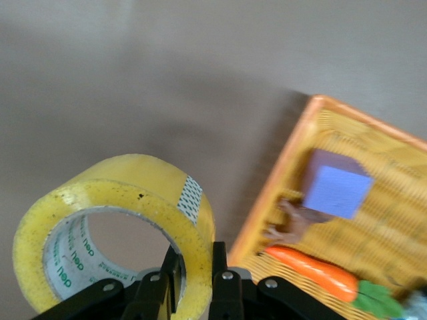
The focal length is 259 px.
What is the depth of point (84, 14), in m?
0.384
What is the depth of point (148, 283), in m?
0.113
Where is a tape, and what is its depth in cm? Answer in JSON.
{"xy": [121, 220], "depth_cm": 46.2}
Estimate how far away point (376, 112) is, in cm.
34.2
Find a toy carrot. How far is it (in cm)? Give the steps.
Pixel: (314, 270)
Endpoints: (328, 291), (340, 267)
Size in pixels = sqrt((340 - 328)^2 + (291 - 267)^2) = 27 px
Physical size ≈ 3.9 cm
Depth = focal length * physical size / size in pixels = 259 * 3.9 / 27 = 37.4 cm
